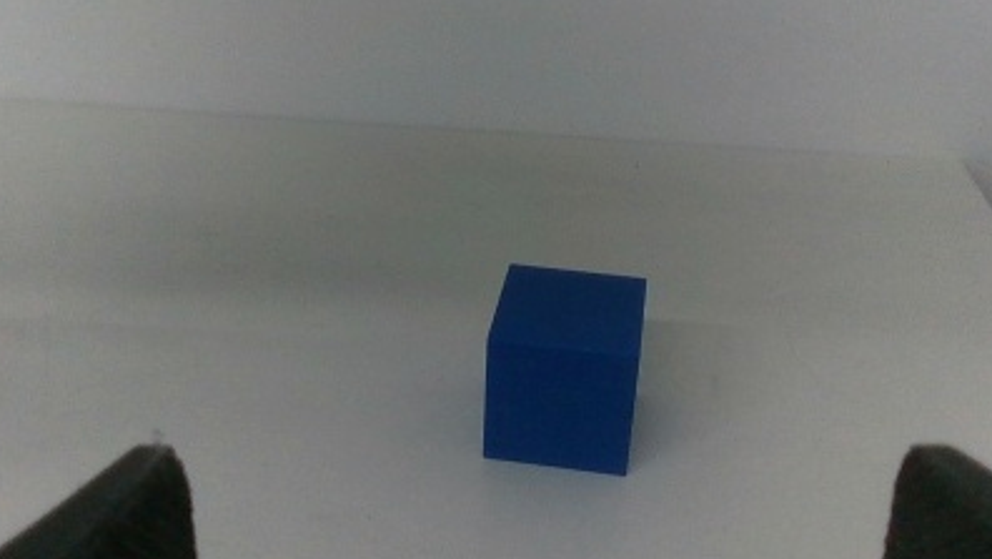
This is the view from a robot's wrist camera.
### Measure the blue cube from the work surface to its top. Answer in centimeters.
5.2cm

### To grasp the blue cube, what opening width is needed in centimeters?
4.8cm

